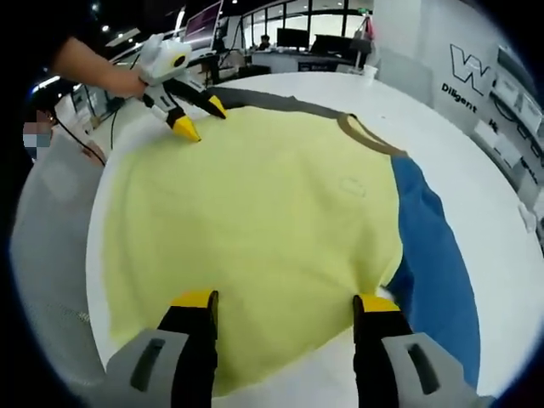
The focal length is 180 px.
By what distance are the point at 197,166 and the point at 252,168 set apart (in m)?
0.069

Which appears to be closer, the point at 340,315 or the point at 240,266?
the point at 340,315

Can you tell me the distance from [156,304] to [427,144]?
48.7cm

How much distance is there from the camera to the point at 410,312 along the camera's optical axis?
93mm

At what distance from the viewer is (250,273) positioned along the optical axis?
0.406 feet

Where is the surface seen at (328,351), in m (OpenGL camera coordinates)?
(0.032, -0.095, -0.093)

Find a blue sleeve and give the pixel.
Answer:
[433,263]

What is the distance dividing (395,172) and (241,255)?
20.2 cm

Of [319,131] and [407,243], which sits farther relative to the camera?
[319,131]

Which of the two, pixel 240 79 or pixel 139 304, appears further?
pixel 240 79

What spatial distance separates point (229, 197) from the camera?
0.540ft

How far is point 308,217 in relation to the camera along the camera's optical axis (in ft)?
0.497

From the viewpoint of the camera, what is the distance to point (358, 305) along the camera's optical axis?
9.0 cm

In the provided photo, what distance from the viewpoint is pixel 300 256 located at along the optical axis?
0.131m

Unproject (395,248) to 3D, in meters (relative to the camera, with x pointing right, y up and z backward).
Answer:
(0.095, -0.030, -0.127)

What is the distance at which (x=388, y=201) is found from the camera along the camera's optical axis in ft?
0.533

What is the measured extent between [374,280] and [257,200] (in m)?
0.120

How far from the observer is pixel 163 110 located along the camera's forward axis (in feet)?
0.632
